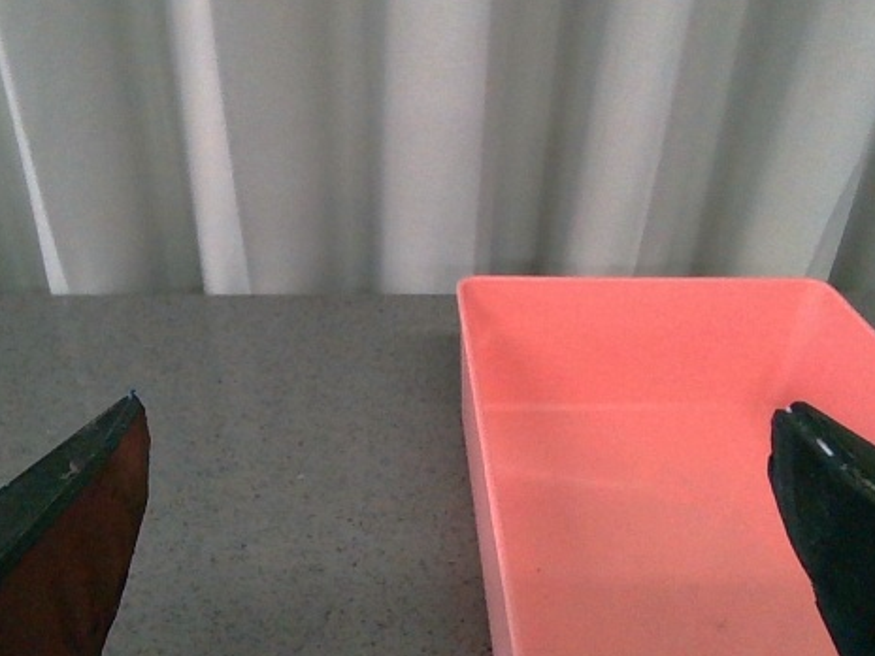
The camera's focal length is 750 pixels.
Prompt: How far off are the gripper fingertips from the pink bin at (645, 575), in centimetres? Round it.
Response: 38 cm

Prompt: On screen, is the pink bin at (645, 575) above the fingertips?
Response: no

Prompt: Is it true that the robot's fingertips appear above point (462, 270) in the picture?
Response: no

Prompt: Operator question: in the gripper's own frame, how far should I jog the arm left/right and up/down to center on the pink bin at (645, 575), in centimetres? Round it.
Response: right 14 cm; down 29 cm

